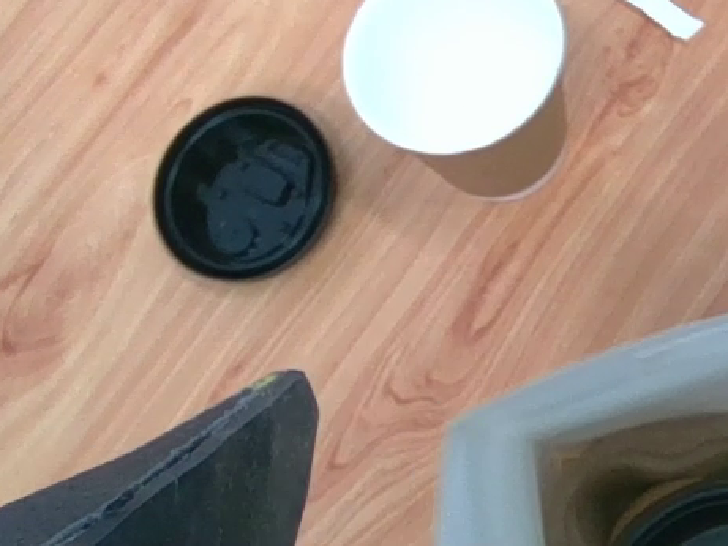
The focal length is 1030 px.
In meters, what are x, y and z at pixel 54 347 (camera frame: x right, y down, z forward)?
(-0.144, 0.036, 0.543)

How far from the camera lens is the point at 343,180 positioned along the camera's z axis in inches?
20.25

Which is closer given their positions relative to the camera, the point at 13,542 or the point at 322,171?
the point at 13,542

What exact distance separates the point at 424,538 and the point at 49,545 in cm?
37.7

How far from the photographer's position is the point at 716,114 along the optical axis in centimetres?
45.8

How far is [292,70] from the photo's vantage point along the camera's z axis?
1.777 ft

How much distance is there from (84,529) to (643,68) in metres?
0.429

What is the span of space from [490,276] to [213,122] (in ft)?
0.507

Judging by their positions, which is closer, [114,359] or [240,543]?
[240,543]

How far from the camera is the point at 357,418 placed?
1.569 ft

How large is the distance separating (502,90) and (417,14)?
0.050m

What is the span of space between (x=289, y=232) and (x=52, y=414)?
0.142 meters

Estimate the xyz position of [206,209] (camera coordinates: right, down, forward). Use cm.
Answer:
(-7.3, -3.1, 53.0)

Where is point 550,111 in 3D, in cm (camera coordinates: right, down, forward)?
(7.4, -6.5, 40.5)

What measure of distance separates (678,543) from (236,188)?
0.303m

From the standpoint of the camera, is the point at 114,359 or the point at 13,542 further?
the point at 114,359

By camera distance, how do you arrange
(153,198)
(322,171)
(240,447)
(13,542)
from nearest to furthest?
(13,542) < (240,447) < (322,171) < (153,198)

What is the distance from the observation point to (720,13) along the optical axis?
1.542 ft

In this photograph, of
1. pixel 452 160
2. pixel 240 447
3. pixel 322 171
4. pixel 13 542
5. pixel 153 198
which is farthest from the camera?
pixel 153 198

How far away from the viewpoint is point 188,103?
55.6 cm

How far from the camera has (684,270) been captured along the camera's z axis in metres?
0.443

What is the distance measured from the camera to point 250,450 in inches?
5.08

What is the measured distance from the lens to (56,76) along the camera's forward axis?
23.19 inches
